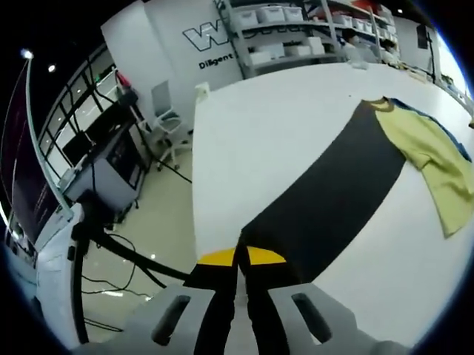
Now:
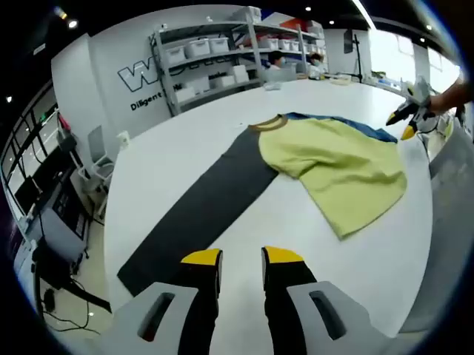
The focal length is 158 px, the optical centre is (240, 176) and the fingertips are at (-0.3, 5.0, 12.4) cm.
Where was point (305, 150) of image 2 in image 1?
[421, 144]
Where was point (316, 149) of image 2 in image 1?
[430, 146]
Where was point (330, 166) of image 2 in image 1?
[438, 166]
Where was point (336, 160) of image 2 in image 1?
[442, 162]
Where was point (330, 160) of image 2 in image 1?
[439, 161]
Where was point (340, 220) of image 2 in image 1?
[447, 220]
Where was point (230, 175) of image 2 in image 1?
[365, 149]
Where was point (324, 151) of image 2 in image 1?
[434, 151]
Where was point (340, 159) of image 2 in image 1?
[444, 163]
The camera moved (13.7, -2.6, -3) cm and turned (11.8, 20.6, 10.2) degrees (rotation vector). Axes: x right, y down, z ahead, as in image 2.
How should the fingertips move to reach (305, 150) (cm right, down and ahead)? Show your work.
Match in image 1: (421, 144)
Lens distortion: too large to triangulate
Depth ≈ 29.5 cm
Right of the camera ≈ 13.2 cm
Down from the camera ≈ -5.3 cm
From the fingertips = (right, down, depth) - fingertips = (13.2, -5.3, 29.5) - (-0.3, 5.0, 12.4) = (13.5, -10.3, 17.1) cm
Between the fingers? no
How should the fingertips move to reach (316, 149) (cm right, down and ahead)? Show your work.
Match in image 1: (430, 146)
Lens distortion: too large to triangulate
Depth ≈ 28.0 cm
Right of the camera ≈ 15.0 cm
Down from the camera ≈ -5.5 cm
From the fingertips = (right, down, depth) - fingertips = (15.0, -5.5, 28.0) - (-0.3, 5.0, 12.4) = (15.3, -10.5, 15.6) cm
Between the fingers? no
